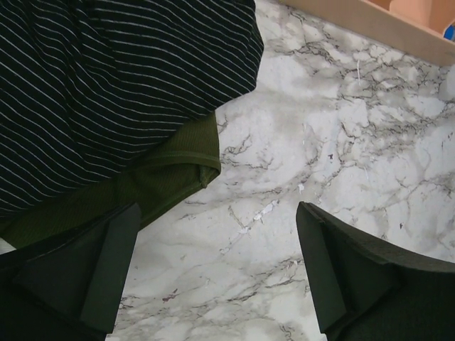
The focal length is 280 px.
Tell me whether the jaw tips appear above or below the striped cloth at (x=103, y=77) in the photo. below
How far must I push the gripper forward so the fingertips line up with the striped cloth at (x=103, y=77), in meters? 0.052 m
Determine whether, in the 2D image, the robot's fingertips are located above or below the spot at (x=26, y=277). above
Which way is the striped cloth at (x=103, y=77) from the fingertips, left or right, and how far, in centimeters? 6.0 cm left
